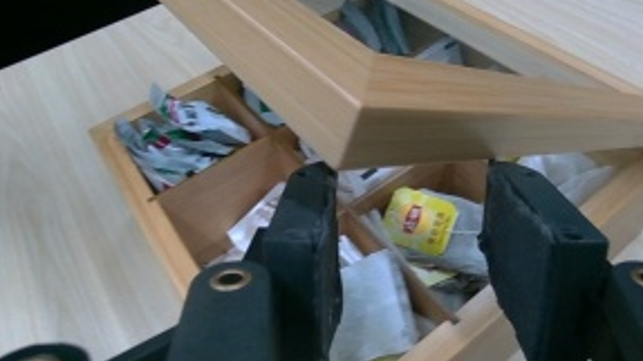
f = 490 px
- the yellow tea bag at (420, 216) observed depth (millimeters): 232
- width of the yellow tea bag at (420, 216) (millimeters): 31
